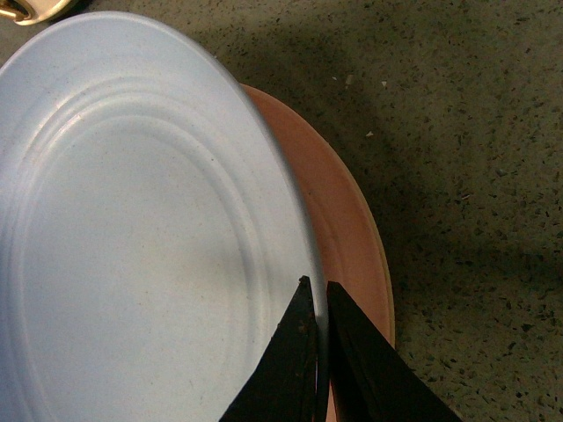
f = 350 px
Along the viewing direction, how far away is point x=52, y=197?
17.4 centimetres.
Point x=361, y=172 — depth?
16.2 centimetres.
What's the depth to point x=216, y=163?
13.0 centimetres.
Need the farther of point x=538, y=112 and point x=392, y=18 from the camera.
Point x=392, y=18.
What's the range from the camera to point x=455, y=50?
15.1 centimetres.
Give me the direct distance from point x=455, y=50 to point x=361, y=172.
6.6 centimetres.
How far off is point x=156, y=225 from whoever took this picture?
14.2 centimetres.
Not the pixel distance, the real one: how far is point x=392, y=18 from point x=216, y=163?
11.4 centimetres.
